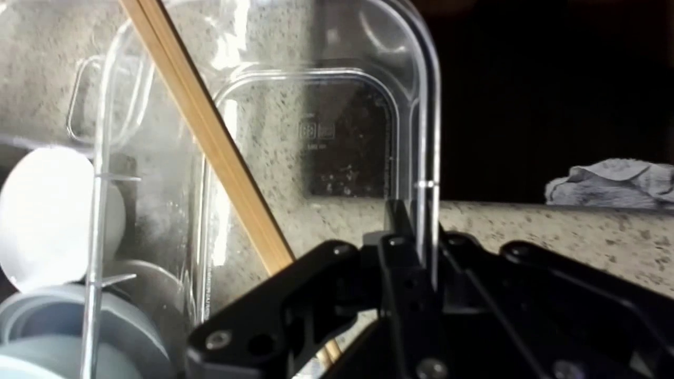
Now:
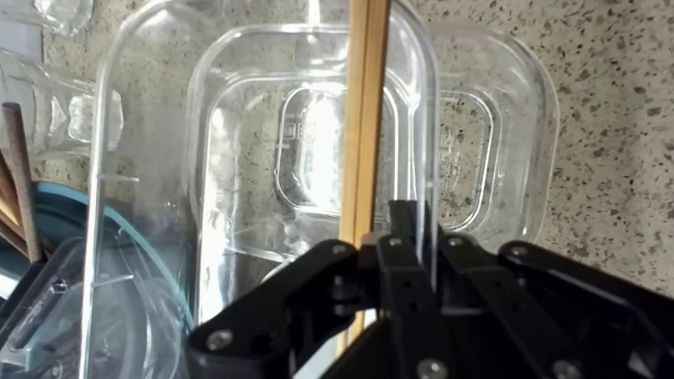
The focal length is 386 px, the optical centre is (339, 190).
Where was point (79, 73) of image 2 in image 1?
out of view
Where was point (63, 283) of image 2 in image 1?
out of view
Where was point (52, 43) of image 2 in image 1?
out of view
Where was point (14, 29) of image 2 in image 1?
out of view
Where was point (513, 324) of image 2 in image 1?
on the gripper
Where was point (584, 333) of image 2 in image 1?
on the gripper
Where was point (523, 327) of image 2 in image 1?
on the gripper
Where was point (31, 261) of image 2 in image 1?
out of view
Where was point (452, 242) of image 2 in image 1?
on the gripper
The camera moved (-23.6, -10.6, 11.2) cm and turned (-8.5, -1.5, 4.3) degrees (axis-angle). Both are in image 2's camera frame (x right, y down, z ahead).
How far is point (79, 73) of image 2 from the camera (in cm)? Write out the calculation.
Match in image 1: out of view, so can't triangulate
Depth by eye ≈ 34.8 cm
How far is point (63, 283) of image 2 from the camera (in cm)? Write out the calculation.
Match in image 1: out of view, so can't triangulate
Depth by eye ≈ 25.2 cm
